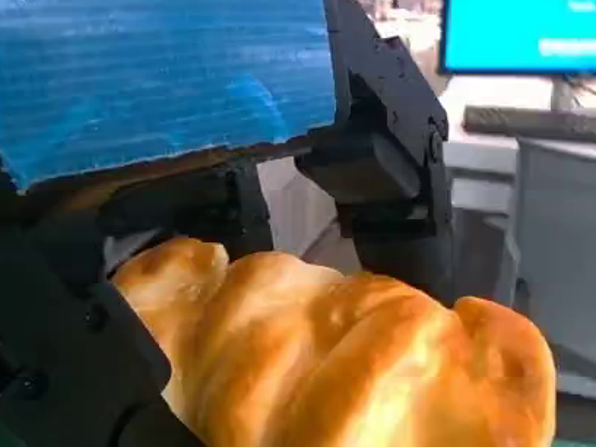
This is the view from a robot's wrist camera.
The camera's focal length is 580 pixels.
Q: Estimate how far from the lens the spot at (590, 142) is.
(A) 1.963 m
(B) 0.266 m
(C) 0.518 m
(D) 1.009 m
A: (D)
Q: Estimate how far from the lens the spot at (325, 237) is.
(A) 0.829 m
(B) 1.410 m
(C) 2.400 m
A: (C)
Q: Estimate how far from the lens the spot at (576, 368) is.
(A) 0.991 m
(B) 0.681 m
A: (A)
